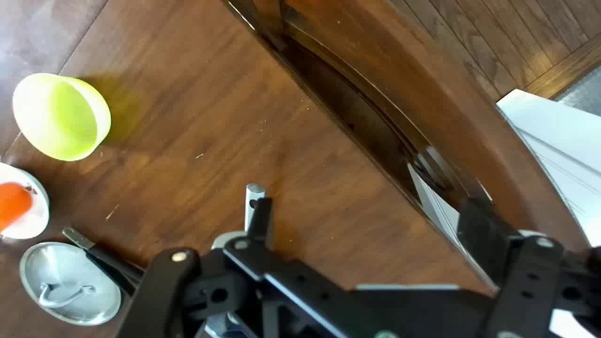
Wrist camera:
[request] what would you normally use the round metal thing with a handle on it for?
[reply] covering a pot or pan
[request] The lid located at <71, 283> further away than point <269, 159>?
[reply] Yes
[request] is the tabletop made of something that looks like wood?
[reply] yes, it has a brown wood grain look.
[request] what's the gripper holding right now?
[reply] nothing that i can see
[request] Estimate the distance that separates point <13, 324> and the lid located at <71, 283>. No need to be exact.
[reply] 21 centimeters
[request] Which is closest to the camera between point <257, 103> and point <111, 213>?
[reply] Point <257, 103>
